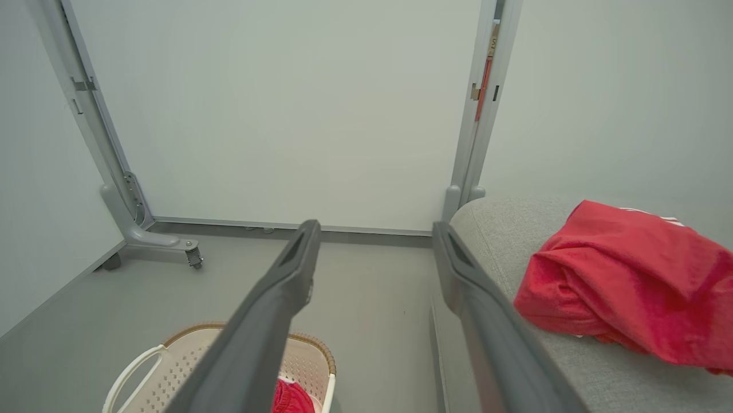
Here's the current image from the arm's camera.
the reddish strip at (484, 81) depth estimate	0.662 metres
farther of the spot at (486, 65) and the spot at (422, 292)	the spot at (422, 292)
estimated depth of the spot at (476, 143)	0.730 metres
